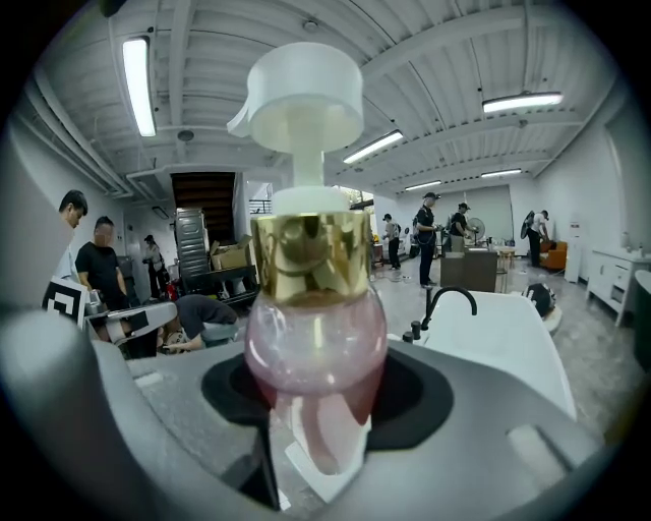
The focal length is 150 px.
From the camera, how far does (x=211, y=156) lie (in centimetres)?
194.9

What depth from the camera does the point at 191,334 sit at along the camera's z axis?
3.203 feet

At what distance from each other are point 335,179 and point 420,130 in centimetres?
250.4

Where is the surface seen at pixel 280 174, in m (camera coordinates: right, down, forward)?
(-1.012, -1.809, 2.951)

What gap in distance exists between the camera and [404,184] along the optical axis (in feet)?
14.659

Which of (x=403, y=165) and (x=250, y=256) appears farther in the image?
(x=403, y=165)

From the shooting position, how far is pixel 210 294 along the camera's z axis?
2.236 metres

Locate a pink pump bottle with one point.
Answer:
(314, 347)

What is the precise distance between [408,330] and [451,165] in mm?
4591

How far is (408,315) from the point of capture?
6.041 ft

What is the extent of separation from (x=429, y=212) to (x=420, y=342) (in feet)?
8.493

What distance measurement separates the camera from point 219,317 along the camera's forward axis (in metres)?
1.246

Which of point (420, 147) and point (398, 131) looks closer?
point (398, 131)

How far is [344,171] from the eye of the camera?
3.745m

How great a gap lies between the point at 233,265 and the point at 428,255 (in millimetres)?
3458

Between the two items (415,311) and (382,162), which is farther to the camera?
(382,162)

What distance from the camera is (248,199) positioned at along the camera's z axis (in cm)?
271.5

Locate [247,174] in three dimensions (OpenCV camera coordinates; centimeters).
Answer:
(-160.3, -170.2, 264.4)
